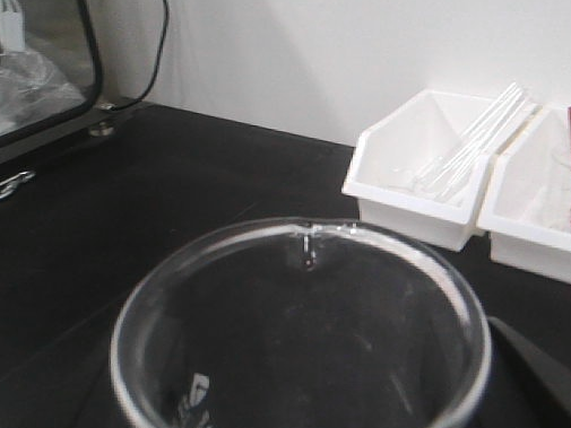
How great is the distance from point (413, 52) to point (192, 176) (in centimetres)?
37.4

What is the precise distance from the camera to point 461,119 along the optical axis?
778mm

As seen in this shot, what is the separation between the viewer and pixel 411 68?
80.0cm

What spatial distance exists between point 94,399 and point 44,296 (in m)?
0.596

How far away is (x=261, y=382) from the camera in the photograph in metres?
0.120

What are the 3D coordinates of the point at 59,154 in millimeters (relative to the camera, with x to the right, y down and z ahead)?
(-381, -102, 966)

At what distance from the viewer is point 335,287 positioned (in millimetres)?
118

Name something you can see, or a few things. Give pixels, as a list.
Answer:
- beaker (302, 363)

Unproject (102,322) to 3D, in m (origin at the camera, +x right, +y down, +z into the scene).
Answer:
(-0.187, 0.111, 0.584)

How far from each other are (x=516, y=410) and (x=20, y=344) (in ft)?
1.882

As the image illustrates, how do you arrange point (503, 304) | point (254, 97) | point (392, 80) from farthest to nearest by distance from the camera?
point (254, 97)
point (392, 80)
point (503, 304)

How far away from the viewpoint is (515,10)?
68.2 cm

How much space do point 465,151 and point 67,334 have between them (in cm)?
55.4

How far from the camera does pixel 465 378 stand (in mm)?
86

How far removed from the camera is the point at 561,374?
0.087m

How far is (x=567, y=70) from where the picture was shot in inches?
26.73

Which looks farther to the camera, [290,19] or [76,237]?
[290,19]

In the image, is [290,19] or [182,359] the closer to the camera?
[182,359]
